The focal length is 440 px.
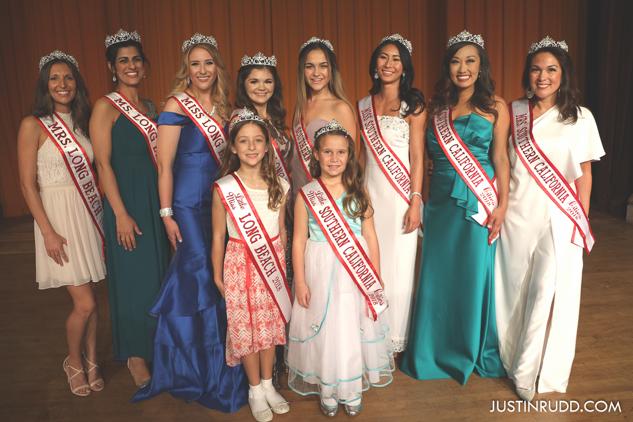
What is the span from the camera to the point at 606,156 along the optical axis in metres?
5.05

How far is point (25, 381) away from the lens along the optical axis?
6.56 ft

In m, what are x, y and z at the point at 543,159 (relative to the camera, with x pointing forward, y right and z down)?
(1.70, 0.88, -0.20)

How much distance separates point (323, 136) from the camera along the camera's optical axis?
5.37 feet

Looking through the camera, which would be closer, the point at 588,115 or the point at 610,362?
the point at 588,115

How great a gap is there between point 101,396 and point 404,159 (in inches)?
65.1

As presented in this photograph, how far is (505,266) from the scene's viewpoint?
1.84m

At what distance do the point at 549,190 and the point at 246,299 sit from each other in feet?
4.06

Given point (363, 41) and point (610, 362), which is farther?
point (363, 41)

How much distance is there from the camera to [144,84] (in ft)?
17.9

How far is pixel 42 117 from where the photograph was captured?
1783 mm

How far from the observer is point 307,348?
5.37 feet

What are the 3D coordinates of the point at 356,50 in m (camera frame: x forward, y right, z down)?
(5.64, 0.51, -2.06)

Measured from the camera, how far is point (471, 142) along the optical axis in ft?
5.86

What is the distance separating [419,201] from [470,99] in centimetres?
46

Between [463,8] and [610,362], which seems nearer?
[610,362]

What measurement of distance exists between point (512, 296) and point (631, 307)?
127cm

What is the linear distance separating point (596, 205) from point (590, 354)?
145 inches

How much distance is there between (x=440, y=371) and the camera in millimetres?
1937

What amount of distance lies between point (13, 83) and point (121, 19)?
5.23ft

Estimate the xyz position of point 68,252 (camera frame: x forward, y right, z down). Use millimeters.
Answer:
(1830, -1032, 174)

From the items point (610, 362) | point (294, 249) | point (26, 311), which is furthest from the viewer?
point (26, 311)

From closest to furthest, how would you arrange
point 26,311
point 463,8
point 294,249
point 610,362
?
1. point 294,249
2. point 610,362
3. point 26,311
4. point 463,8
